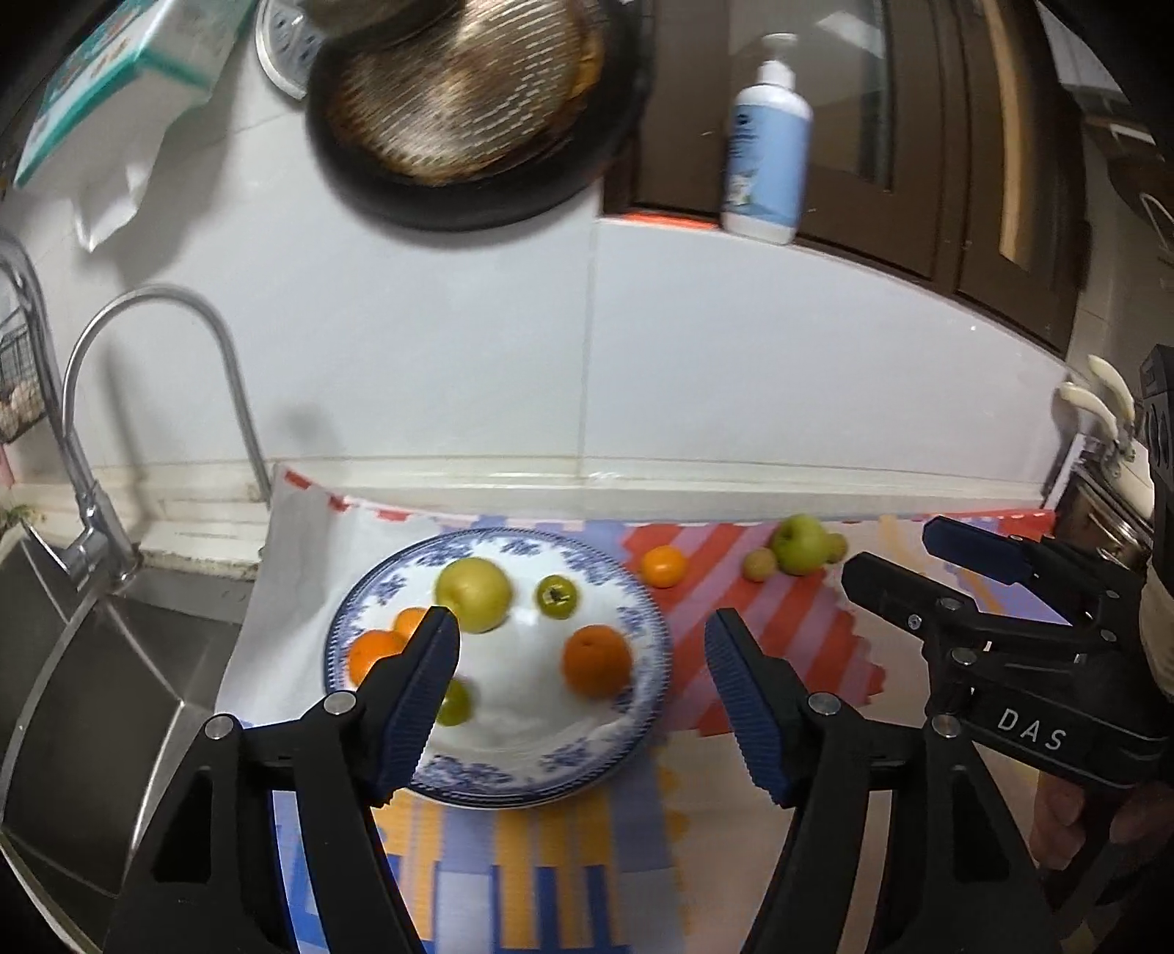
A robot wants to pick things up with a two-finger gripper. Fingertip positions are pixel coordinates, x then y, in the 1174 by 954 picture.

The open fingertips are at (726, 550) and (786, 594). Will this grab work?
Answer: Yes

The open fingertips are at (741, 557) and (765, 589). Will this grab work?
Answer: Yes

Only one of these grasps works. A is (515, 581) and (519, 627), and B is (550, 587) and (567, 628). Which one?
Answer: B

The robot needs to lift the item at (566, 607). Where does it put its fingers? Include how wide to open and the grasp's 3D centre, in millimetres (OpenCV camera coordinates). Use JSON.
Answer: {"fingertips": [[520, 625], [590, 591]], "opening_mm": 57, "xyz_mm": [-17, 74, 299]}

